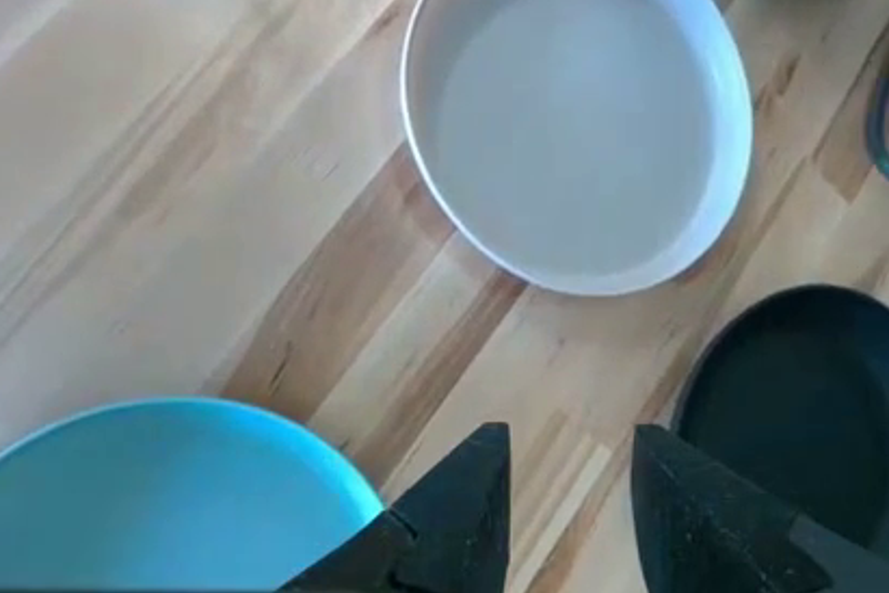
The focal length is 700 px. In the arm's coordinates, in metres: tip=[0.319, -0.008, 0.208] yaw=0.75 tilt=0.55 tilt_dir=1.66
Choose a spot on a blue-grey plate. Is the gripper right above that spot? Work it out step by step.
Blue-grey plate: at (104, 490)
Where the gripper would land: (370, 416)
Offset right in the picture ≈ -0.104 m
Offset up in the picture ≈ -0.027 m
Picture right, in the arm's axes = (cos(yaw), sin(yaw)) = (cos(0.75), sin(0.75)) = (0.732, 0.682)
Picture up, in the arm's axes = (-sin(yaw), cos(yaw)) = (-0.682, 0.732)
Move = offset right * picture right + offset up * picture up = -0.104 * (0.732, 0.682) + (-0.027) * (-0.682, 0.732) = (-0.058, -0.091) m
Goal = tip + move = (0.319, -0.008) + (-0.058, -0.091) = (0.261, -0.099) m
Distance to move = sqrt((-0.058)^2 + (-0.091)^2) = 0.108 m
Lined up (within 0.02 m)? 0.108 >= 0.02, so no
